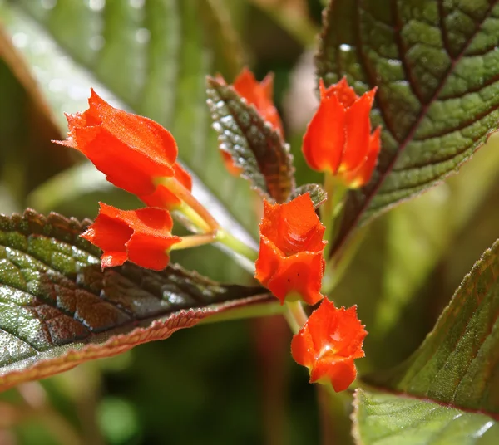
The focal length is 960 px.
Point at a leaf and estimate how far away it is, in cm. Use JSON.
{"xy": [251, 142], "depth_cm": 17.0}
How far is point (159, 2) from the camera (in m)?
0.222
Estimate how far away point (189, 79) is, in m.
0.225
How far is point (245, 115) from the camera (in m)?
0.168
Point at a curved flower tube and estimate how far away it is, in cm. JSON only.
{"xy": [127, 149], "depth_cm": 14.9}
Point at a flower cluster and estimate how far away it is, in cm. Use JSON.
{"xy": [280, 223], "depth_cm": 14.2}
